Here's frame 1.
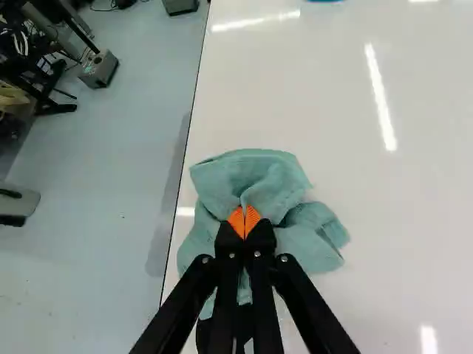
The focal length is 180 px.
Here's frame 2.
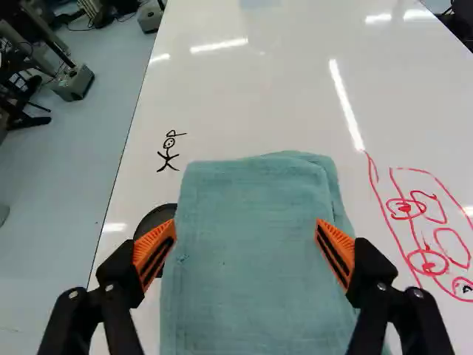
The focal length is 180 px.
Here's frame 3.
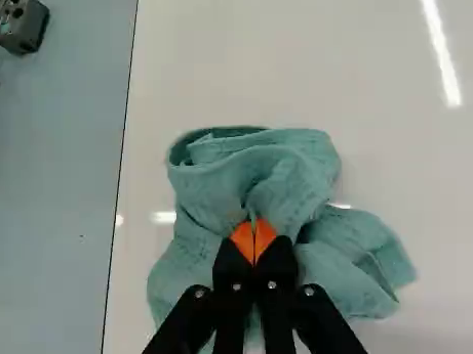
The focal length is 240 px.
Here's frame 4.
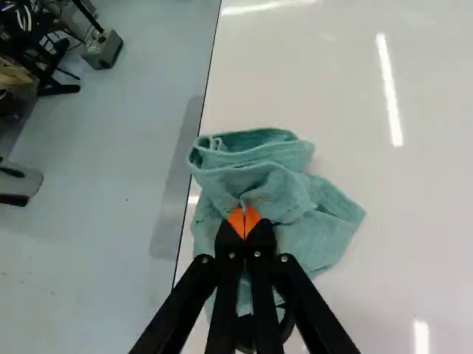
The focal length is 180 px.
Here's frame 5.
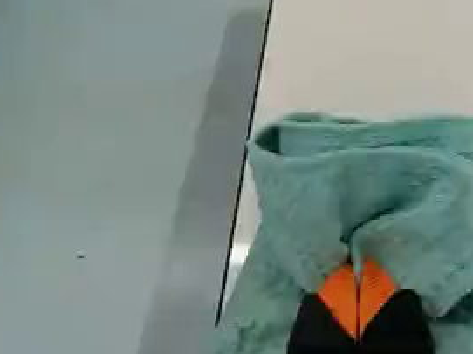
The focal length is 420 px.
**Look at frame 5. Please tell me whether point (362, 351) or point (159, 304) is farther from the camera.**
point (159, 304)

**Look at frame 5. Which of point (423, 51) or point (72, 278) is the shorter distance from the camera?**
point (423, 51)

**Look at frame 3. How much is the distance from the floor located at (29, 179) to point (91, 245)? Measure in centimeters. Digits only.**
61.9

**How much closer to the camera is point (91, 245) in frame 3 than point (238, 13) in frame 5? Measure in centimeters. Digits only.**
23.4

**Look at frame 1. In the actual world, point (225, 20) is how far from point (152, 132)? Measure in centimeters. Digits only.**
117.7

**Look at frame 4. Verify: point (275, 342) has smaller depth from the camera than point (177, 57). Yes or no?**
yes

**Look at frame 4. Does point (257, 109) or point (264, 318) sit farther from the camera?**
point (257, 109)

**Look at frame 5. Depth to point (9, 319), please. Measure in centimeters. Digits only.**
133.7

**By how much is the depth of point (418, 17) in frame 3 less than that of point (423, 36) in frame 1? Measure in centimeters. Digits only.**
5.7

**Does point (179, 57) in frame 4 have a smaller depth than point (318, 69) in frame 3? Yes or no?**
no

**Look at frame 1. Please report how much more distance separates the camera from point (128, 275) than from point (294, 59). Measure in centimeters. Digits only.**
71.1

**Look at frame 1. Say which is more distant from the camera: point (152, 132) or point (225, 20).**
point (152, 132)

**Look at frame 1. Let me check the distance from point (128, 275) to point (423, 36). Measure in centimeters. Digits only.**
145.7

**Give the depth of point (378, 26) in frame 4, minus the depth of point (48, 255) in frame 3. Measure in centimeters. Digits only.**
-96.3

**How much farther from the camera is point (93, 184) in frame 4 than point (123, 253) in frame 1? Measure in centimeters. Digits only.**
18.8

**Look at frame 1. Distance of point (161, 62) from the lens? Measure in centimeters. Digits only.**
165.2

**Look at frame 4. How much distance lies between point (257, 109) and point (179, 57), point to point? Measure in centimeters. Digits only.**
166.4

